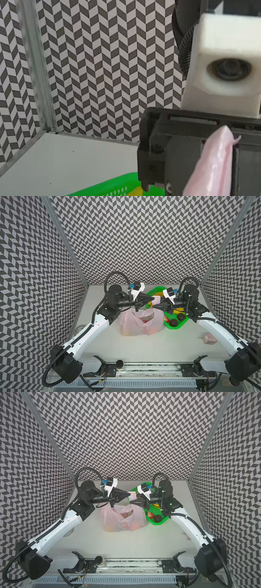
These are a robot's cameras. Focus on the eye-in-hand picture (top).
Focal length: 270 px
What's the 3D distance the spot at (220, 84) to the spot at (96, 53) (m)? Around 0.647 m.
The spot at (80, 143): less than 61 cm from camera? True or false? False.
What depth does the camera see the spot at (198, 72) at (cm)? Around 11.7 cm.
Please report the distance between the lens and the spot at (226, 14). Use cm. Around 11.0 cm.
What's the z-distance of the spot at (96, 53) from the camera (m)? Around 0.748 m.
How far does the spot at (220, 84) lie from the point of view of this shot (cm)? Around 12.1 cm.
